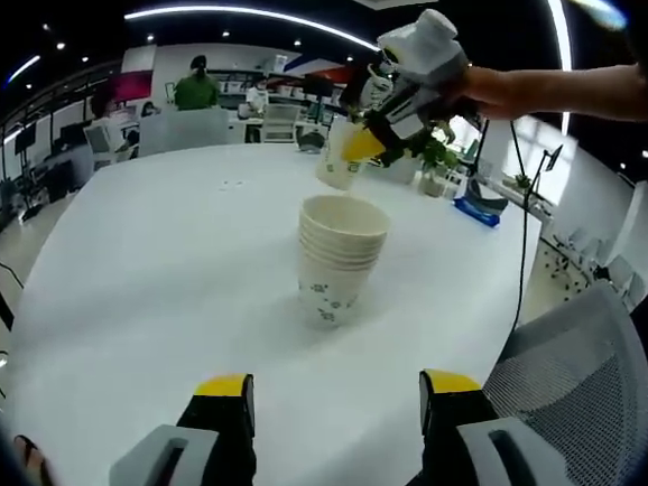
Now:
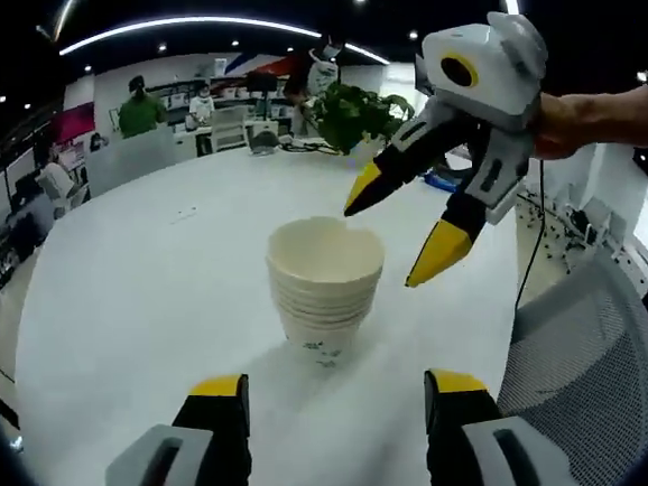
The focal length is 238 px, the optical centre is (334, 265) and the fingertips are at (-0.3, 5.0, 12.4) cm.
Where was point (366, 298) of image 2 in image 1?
[369, 251]
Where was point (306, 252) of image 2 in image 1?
[332, 210]
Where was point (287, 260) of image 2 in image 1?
[316, 211]
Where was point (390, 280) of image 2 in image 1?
[397, 270]
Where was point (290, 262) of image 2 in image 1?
[318, 213]
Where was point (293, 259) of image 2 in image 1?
[320, 211]
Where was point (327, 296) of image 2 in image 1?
[340, 242]
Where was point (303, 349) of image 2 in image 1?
[310, 294]
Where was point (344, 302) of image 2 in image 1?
[351, 248]
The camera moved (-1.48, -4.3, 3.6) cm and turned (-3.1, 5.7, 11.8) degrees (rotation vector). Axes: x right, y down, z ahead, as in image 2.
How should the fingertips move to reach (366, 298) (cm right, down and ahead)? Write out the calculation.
Same point in image 1: (369, 251)
Lens distortion: small
Corrected for the turn = (369, 251) rotated by (3.1, -5.7, -11.8) degrees = (340, 234)
Parallax in y = 234 - 298 = -64 px
Pixels from centre = 234 - 265 = -31 px
Depth = (focal length * move down - pixels from centre * move ahead) / parallax = (238 * (-4.3) - (-31) * 3.6) / (-64) = (-1023.4 - (-111.6)) / (-64) = -911.8 / (-64) = 14.2 cm
Right of the camera = (x - centre x) * depth / focal length = (366 - 334) * 14.2 / 238 = 1.9 cm
Down from the camera = (y - centre y) * depth / focal length = (298 - 265) * 14.2 / 238 = 2.0 cm
Offset = (right, down, depth) - fingertips = (1.9, 2.0, 14.2) - (-0.3, 5.0, 12.4) = (2.2, -3.0, 1.8) cm
Between the fingers? no
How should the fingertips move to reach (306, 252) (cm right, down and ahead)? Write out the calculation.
Same point in image 1: (332, 210)
Lens distortion: small
Corrected for the turn = (332, 210) rotated by (3.1, -5.7, -11.8) degrees = (295, 200)
Parallax in y = 200 - 252 = -52 px
Pixels from centre = 200 - 265 = -65 px
Depth = (focal length * move down - pixels from centre * move ahead) / parallax = (238 * (-4.3) - (-65) * 3.6) / (-52) = (-1023.4 - (-234)) / (-52) = -789.4 / (-52) = 15.2 cm
Right of the camera = (x - centre x) * depth / focal length = (306 - 334) * 15.2 / 238 = -1.8 cm
Down from the camera = (y - centre y) * depth / focal length = (252 - 265) * 15.2 / 238 = -0.8 cm
Offset = (right, down, depth) - fingertips = (-1.8, -0.8, 15.2) - (-0.3, 5.0, 12.4) = (-1.5, -5.8, 2.8) cm
Between the fingers? no
